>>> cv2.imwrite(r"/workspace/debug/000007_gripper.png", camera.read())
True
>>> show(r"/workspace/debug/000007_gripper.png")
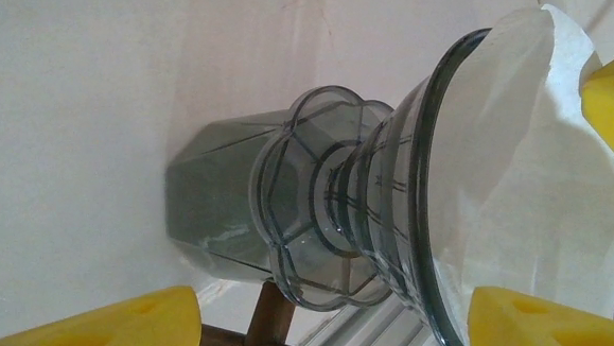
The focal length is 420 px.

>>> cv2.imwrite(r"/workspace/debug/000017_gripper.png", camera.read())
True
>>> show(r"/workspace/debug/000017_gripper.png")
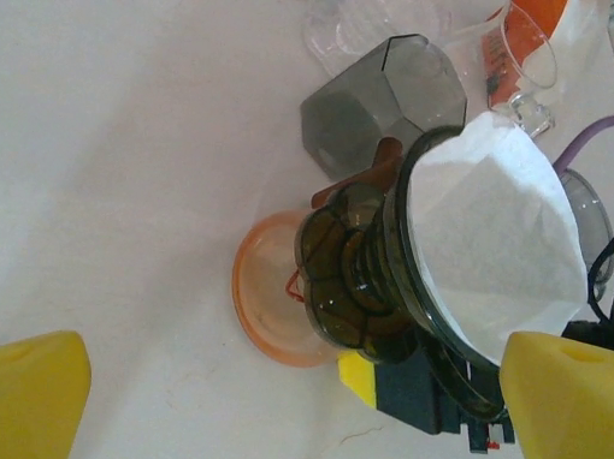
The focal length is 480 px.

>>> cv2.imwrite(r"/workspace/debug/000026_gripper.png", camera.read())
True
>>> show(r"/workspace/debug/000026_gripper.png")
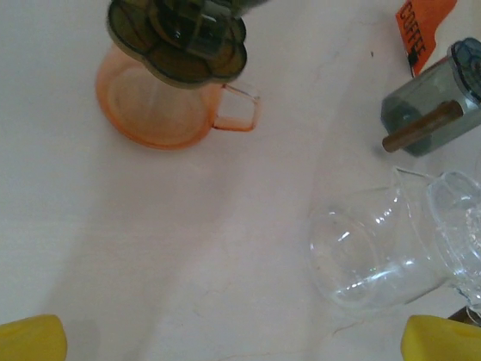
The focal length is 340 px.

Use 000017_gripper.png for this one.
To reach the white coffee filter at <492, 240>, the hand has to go right.
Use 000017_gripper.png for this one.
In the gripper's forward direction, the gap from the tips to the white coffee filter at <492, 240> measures 8.7 cm.
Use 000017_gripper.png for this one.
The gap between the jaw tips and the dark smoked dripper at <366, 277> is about 13.7 cm.
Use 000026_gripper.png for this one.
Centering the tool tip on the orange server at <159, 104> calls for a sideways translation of 6.4 cm left.
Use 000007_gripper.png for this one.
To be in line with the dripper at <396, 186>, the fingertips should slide 1.6 cm right.
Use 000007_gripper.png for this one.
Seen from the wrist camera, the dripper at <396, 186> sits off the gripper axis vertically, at 1.9 cm up.
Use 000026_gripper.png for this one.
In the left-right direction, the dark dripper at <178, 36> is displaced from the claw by 3.2 cm left.
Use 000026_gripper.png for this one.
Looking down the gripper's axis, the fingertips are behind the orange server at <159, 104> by 23.6 cm.
